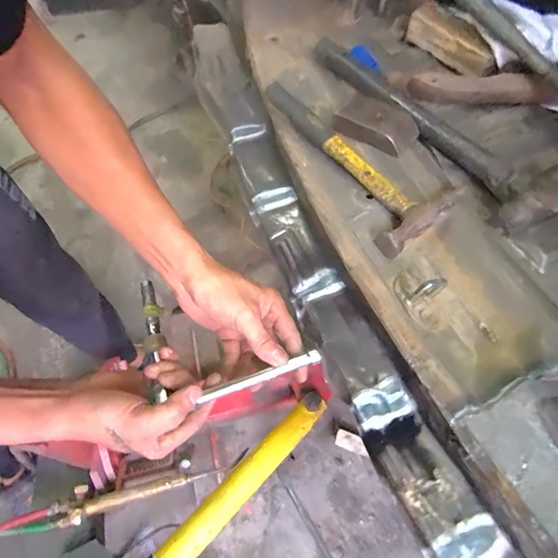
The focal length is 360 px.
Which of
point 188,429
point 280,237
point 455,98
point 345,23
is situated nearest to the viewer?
point 188,429

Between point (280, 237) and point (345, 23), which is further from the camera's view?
point (345, 23)

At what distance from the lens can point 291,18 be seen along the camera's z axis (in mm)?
561

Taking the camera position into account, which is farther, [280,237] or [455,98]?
[455,98]

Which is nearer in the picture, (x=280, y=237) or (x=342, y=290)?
(x=342, y=290)

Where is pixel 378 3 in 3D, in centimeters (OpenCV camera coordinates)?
(16.0, -44.5, 59.2)

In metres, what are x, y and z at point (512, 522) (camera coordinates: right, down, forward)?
(0.181, 0.189, 0.276)

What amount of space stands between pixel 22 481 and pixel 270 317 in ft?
3.01

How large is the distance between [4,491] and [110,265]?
26.82 inches

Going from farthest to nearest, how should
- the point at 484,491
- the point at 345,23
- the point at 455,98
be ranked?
the point at 345,23 > the point at 455,98 > the point at 484,491

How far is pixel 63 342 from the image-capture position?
43.40 inches

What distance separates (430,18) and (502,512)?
0.61m

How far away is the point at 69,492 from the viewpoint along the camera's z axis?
655 millimetres

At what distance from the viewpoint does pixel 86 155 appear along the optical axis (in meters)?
0.34

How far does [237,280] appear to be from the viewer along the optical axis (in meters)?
0.35

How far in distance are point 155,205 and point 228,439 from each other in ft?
2.35

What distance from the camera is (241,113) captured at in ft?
1.70

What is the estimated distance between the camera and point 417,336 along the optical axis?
1.056ft

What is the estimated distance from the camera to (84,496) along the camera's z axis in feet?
2.09

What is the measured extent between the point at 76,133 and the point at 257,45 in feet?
1.09

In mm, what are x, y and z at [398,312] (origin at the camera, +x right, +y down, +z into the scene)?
(111, 32, 332)

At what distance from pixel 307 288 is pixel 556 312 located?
9.12 inches

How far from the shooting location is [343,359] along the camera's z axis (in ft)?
1.12
